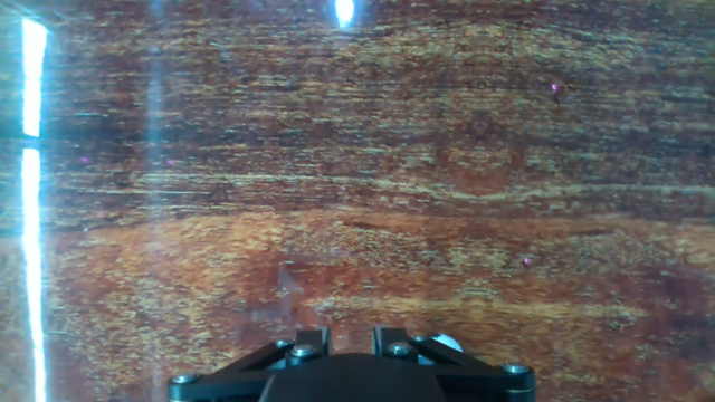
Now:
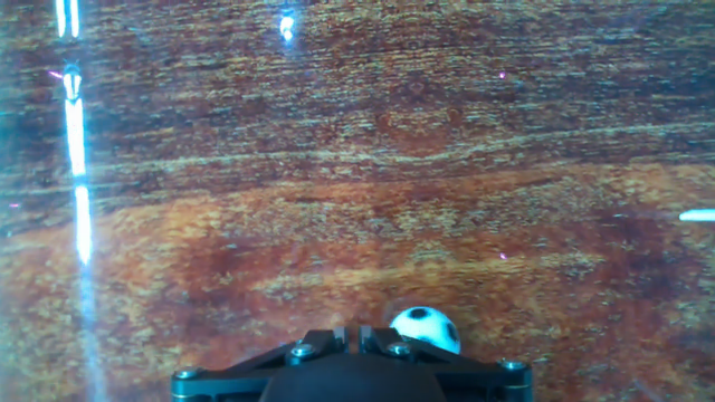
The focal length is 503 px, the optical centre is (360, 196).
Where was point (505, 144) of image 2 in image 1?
[562, 192]
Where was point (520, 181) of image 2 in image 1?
[572, 229]
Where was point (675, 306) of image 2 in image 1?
[710, 368]
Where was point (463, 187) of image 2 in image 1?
[516, 229]
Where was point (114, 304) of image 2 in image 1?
[176, 305]
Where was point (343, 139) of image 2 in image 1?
[404, 170]
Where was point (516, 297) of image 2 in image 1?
[557, 342]
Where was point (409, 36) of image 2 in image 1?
[478, 75]
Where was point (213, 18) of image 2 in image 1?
[292, 41]
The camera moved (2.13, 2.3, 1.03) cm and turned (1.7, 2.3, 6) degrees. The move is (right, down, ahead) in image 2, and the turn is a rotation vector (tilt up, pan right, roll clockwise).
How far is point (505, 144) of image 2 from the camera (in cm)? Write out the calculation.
Match in image 1: (562, 192)
Lens distortion: small
Without the rotation = (562, 192) rotated by (-1.7, -2.3, -6) degrees = (538, 187)
Disparity in y = 187 - 144 = 43 px
Pixels from centre = 187 - 196 = -9 px
Depth = (focal length * move down - pixels from centre * move ahead) / disparity = (503 * 2.3 - (-9) * 1.03) / 43 = (1156.9 - (-9.27)) / 43 = 1166.17 / 43 = 27.1 cm
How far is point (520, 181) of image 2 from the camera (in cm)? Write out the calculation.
Match in image 1: (572, 229)
Lens distortion: small
Without the rotation = (572, 229) rotated by (-1.7, -2.3, -6) degrees = (552, 222)
Disparity in y = 222 - 181 = 41 px
Pixels from centre = 222 - 196 = 26 px
Depth = (focal length * move down - pixels from centre * move ahead) / disparity = (503 * 2.3 - 26 * 1.03) / 41 = (1156.9 - 26.78) / 41 = 1130.12 / 41 = 27.6 cm
